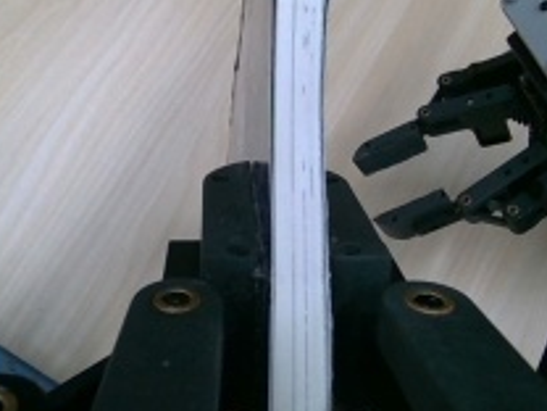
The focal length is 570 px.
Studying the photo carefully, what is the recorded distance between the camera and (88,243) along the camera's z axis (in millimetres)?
376

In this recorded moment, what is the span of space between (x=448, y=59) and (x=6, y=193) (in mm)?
342

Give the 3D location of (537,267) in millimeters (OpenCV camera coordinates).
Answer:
(179, 42, 407)

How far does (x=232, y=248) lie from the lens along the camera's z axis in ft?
0.280

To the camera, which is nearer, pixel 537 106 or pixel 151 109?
pixel 537 106

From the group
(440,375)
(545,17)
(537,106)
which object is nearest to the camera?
(440,375)

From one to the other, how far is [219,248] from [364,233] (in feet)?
0.074

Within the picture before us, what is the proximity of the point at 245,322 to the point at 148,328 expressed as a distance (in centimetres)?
1.8

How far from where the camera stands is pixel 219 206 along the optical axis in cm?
9.6

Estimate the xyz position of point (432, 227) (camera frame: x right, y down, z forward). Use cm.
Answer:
(8.5, 1.2, 31.8)

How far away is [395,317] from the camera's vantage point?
0.239ft

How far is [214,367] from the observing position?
6.2 centimetres

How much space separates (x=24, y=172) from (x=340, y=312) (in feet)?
1.170

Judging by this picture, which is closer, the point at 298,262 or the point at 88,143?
the point at 298,262

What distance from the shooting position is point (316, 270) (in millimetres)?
73

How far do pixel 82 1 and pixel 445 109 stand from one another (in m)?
0.287

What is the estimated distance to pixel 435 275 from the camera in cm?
39.6

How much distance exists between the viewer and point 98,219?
15.02 inches

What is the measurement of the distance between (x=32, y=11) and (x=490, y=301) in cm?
39.5

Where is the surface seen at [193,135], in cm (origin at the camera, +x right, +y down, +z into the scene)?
(-5.9, -5.0, 40.7)

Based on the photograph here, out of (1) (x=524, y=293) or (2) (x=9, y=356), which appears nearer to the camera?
(2) (x=9, y=356)

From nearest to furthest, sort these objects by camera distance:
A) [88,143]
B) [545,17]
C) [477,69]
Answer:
[545,17]
[477,69]
[88,143]

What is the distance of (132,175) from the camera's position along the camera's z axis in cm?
39.3
